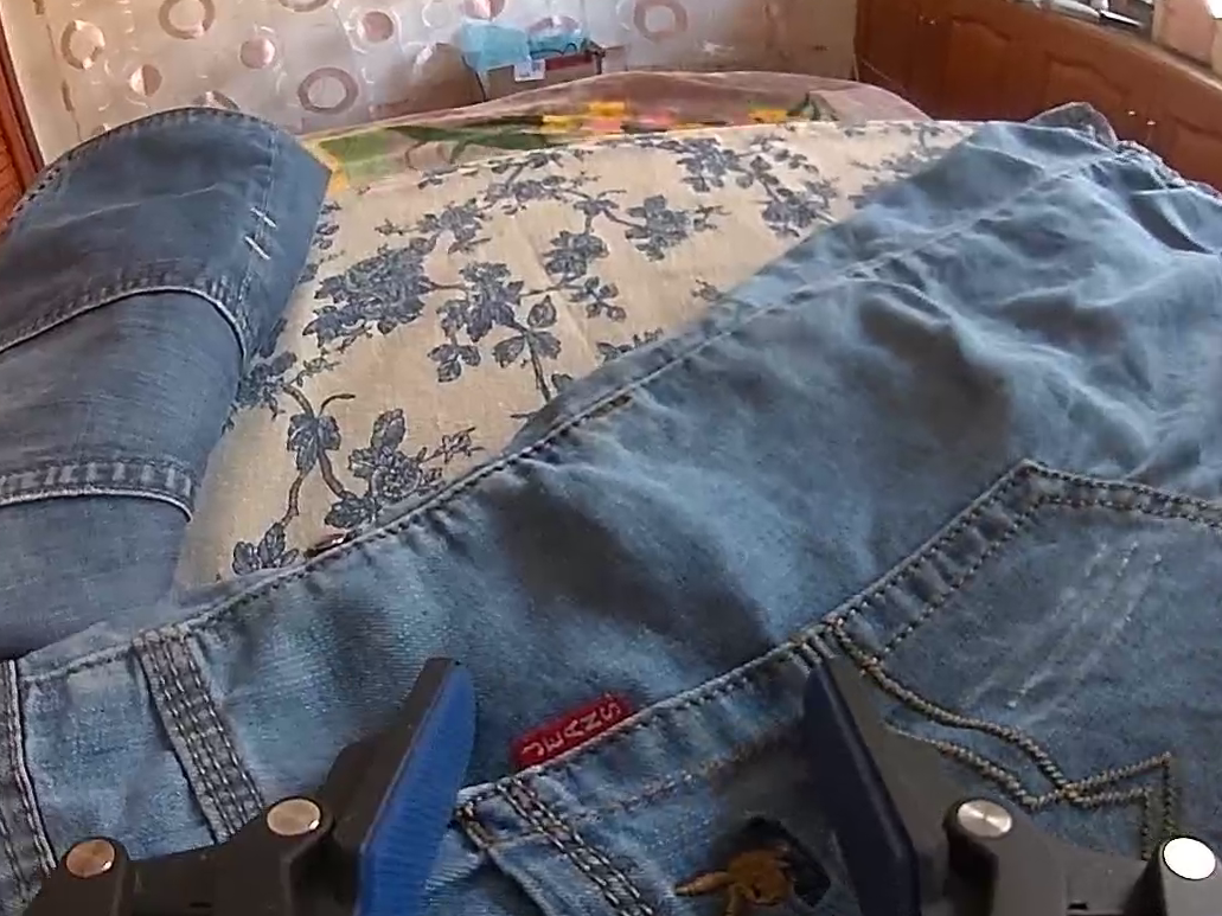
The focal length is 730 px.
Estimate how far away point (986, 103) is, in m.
1.513
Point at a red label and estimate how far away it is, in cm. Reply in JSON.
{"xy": [573, 730], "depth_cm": 11.9}
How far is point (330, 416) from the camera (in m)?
0.209
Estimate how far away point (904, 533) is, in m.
0.146
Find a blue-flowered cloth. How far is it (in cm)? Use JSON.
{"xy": [517, 274], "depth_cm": 25.9}
